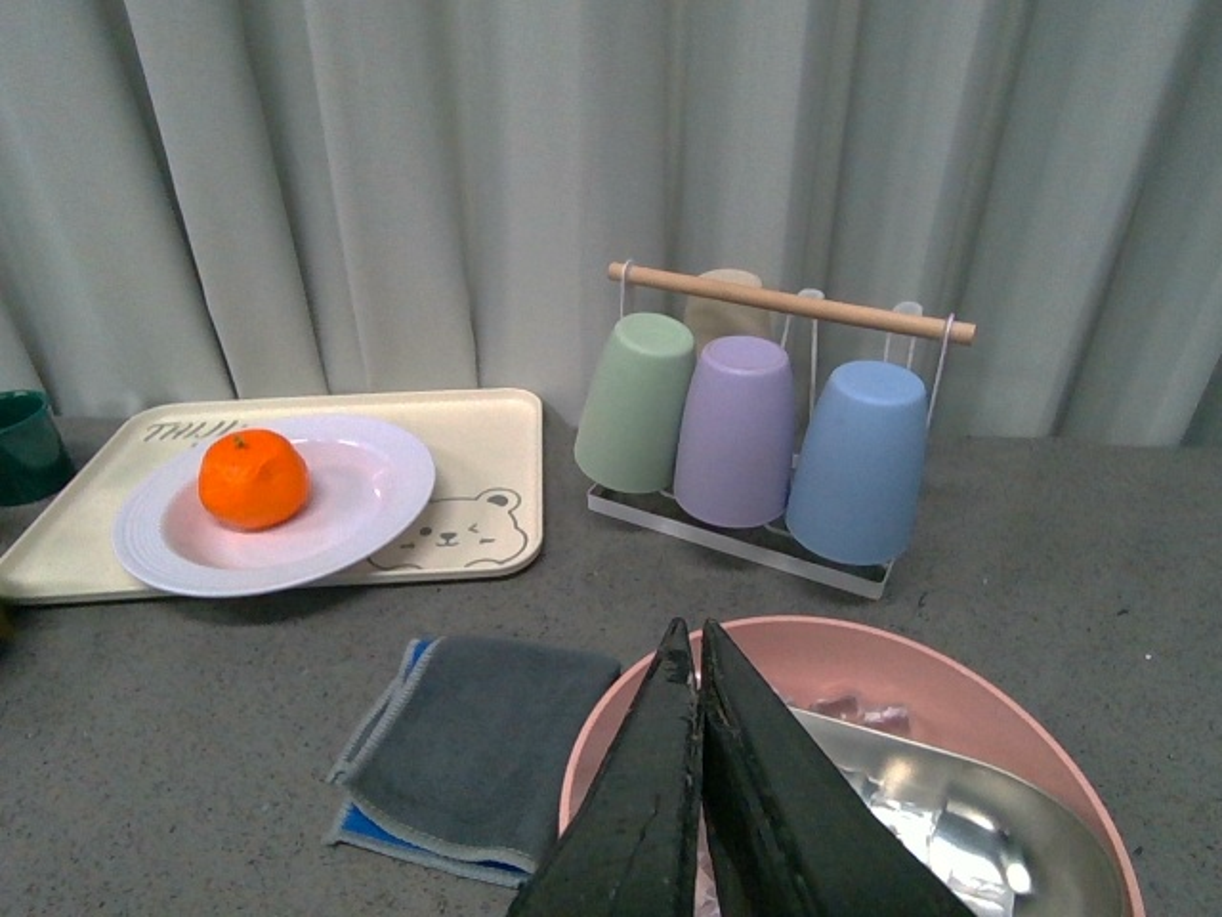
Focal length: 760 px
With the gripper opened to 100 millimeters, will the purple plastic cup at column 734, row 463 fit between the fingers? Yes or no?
yes

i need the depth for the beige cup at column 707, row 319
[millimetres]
569 millimeters

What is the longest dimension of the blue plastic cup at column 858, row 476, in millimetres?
124 millimeters

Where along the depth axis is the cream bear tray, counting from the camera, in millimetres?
598 millimeters

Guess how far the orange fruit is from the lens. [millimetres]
542 millimeters

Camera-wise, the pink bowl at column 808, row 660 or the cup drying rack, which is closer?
the pink bowl

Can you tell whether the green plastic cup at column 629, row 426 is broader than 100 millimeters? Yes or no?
no

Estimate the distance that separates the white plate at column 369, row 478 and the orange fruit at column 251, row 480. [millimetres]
104 millimeters

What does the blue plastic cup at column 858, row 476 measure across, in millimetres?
70 millimeters

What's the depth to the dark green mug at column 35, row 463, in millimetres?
612 millimeters

